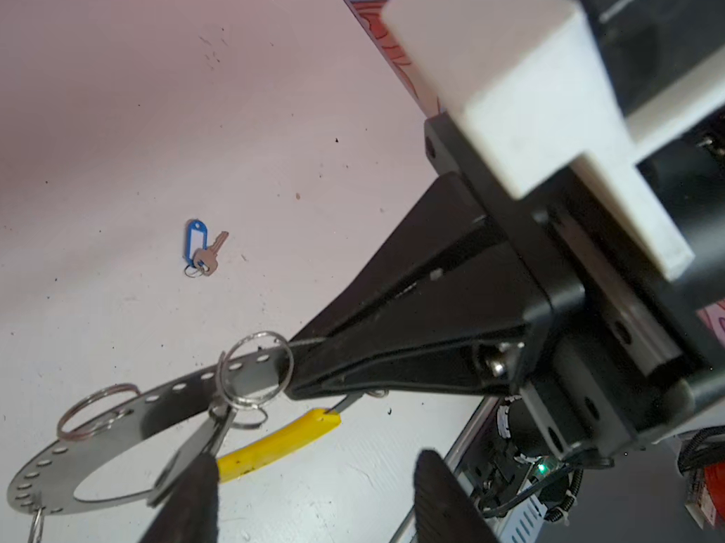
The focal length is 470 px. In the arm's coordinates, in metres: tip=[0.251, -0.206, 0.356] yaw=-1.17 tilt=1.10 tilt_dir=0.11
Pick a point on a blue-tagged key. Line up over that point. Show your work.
Blue-tagged key: pixel (197, 246)
Where the gripper would land: (88, 519)
Offset right in the image ≈ 0.052 m
Offset up in the image ≈ 0.223 m
Image right, in the arm's axes = (cos(yaw), sin(yaw)) = (cos(-1.17), sin(-1.17)) = (0.390, -0.921)
Image up, in the arm's axes = (-sin(yaw), cos(yaw)) = (0.921, 0.390)
Move = offset right · image right + offset up · image up = 0.052 · (0.390, -0.921) + 0.223 · (0.921, 0.390) = (0.226, 0.039) m
New position = tip + move = (0.251, -0.206) + (0.226, 0.039) = (0.477, -0.167) m
Length of the move = √(0.226² + 0.039²) = 0.229 m
Lined up already (within 0.02 m)? 0.229 ≥ 0.02, so no
